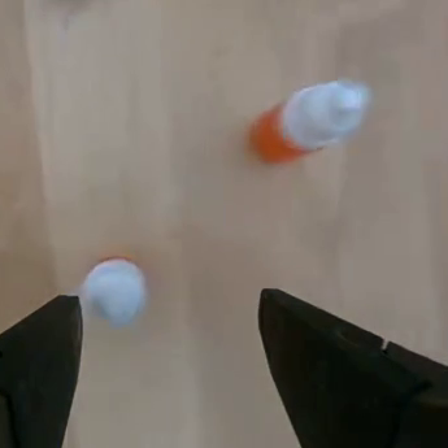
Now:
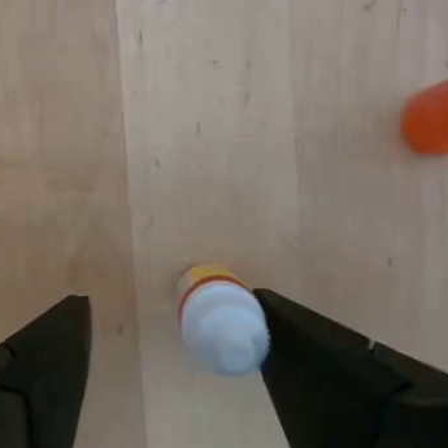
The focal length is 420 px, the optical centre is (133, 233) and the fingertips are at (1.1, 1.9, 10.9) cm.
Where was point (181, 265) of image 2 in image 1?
[91, 256]
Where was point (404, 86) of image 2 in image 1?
[250, 110]
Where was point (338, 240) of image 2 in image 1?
[209, 231]
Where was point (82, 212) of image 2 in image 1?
[7, 215]
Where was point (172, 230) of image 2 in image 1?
[80, 228]
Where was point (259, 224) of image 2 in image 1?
[147, 220]
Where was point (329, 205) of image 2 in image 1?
[200, 204]
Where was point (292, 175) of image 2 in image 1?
[171, 182]
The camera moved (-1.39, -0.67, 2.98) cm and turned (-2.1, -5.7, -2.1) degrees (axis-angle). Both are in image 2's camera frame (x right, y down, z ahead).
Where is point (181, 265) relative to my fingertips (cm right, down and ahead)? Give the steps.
Match in image 1: (91, 256)
Lens distortion: small
Corrected for the turn = (91, 256) rotated by (2.1, 5.7, 2.1) degrees = (132, 240)
Disparity in x = 132 - 181 = -49 px
Pixels from centre = 132 - 133 = -1 px
Depth = (focal length · move right - pixels from centre · move ahead) / disparity = (420 · (-1.39) - (-1) · 2.98) / (-49) = (-583.8 - (-2.98)) / (-49) = -580.82 / (-49) = 11.9 cm
Right of the camera = (x - centre x) · depth / focal length = (181 - 133) · 11.9 / 420 = 1.4 cm
Down from the camera = (y - centre y) · depth / focal length = (265 - 233) · 11.9 / 420 = 0.9 cm
From the fingertips = (right, down, depth) - fingertips = (1.4, 0.9, 11.9) - (1.1, 1.9, 10.9) = (0.3, -1.0, 1.0) cm
If I closed now, would that point be between the fingertips? maybe
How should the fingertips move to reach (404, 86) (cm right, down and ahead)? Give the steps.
Match in image 1: (250, 110)
Lens distortion: small
Corrected for the turn = (250, 110) rotated by (2.1, 5.7, 2.1) degrees = (303, 94)
Disparity in x = 303 - 404 = -101 px
Pixels from centre = 303 - 133 = 170 px
Depth = (focal length · move right - pixels from centre · move ahead) / disparity = (420 · (-1.39) - 170 · 2.98) / (-101) = (-583.8 - 506.6) / (-101) = -1090.4 / (-101) = 10.8 cm
Right of the camera = (x - centre x) · depth / focal length = (404 - 133) · 10.8 / 420 = 7.0 cm
Down from the camera = (y - centre y) · depth / focal length = (86 - 233) · 10.8 / 420 = -3.8 cm
From the fingertips = (right, down, depth) - fingertips = (7.0, -3.8, 10.8) - (1.1, 1.9, 10.9) = (5.9, -5.7, -0.1) cm
If I closed now, would that point be between the fingertips? no
